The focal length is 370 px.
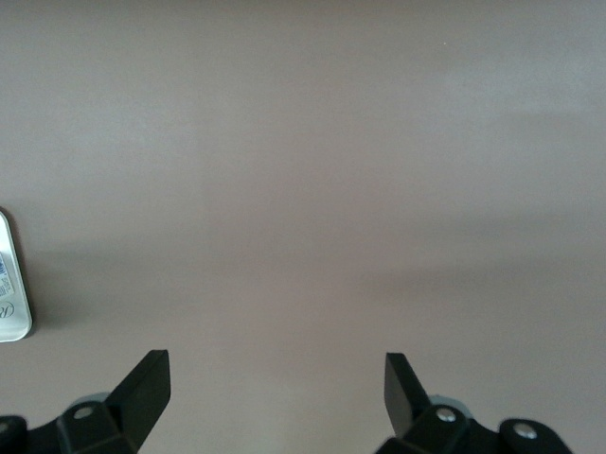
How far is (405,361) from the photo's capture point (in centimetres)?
13.5

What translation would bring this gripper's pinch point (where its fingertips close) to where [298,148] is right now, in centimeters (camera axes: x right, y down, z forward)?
(0.1, -17.4, 36.5)

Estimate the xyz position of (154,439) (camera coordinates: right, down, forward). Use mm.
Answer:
(-260, 365, 627)

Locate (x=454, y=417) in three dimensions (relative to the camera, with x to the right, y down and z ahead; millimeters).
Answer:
(42, 53, 102)

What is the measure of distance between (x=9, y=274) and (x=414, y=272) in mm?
626

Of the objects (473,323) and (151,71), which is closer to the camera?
(151,71)

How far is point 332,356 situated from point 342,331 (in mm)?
46

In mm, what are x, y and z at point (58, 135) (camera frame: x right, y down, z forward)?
(-359, -135, 528)

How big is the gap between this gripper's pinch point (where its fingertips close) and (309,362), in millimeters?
460

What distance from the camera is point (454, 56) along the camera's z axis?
0.502 metres

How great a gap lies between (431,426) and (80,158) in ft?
1.932

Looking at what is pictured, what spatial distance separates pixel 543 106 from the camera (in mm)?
514

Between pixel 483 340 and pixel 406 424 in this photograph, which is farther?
pixel 483 340

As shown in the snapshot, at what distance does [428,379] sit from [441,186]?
12.47 inches

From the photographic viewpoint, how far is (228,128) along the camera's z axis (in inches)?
20.62

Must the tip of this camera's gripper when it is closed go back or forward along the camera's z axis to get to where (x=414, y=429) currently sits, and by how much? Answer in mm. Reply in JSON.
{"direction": "back", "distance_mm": 64}

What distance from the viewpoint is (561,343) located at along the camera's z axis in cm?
58.5

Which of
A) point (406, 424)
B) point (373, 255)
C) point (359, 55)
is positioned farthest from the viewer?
point (373, 255)

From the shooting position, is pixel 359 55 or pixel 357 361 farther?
pixel 357 361

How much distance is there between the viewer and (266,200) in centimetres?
54.4

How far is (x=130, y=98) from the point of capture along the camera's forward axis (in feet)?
1.697

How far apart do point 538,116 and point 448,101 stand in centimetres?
13.2

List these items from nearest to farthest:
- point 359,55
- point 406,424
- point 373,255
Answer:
point 406,424 → point 359,55 → point 373,255

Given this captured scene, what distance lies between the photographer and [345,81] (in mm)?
511

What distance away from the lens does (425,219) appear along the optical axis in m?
0.547

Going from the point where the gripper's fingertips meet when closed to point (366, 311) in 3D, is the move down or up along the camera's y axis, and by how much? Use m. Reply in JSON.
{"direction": "down", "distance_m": 0.071}

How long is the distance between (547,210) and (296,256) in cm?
38.2
